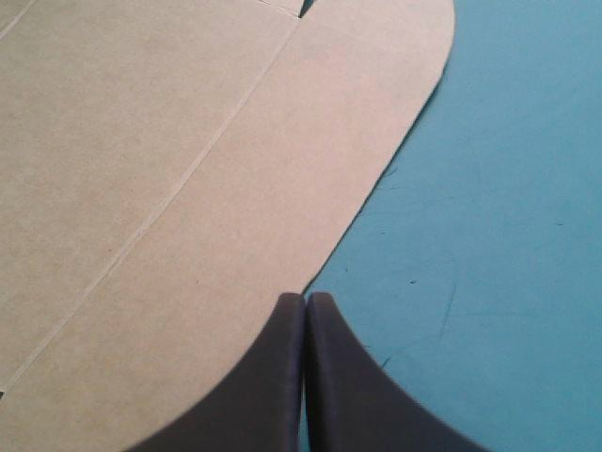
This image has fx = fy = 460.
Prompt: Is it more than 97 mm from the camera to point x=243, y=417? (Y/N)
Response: N.

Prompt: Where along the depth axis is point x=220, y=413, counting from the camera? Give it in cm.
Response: 6.8 cm.

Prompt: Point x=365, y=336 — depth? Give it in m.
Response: 0.175 m.

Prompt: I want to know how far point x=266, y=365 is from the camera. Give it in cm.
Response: 8.3 cm.

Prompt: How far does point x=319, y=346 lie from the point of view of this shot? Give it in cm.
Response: 9.2 cm.

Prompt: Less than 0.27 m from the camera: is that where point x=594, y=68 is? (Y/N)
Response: Y.

